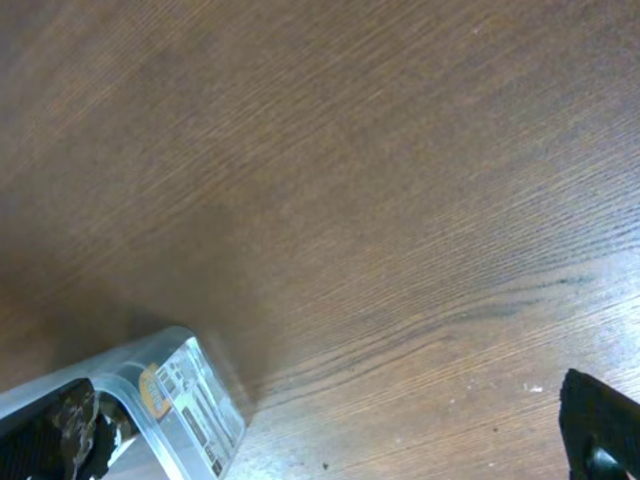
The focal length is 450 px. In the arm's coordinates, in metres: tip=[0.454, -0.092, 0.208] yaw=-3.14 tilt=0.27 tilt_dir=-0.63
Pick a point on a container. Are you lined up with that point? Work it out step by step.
Container: pixel (155, 373)
Where the gripper would land: (385, 210)
Offset right in the image ≈ -0.144 m
Offset up in the image ≈ -0.108 m
Image right, in the arm's axes = (cos(yaw), sin(yaw)) = (cos(-3.14), sin(-3.14)) = (-1.000, -0.002)
Image up, in the arm's axes = (-sin(yaw), cos(yaw)) = (0.002, -1.000)
Move = offset right · image right + offset up · image up = -0.144 · (-1.000, -0.002) + (-0.108) · (0.002, -1.000) = (0.144, 0.108) m
Goal = tip + move = (0.454, -0.092) + (0.144, 0.108) = (0.598, 0.016) m
Distance to move = √(0.144² + 0.108²) = 0.180 m
Lined up (within 0.02 m)? 0.180 ≥ 0.02, so no
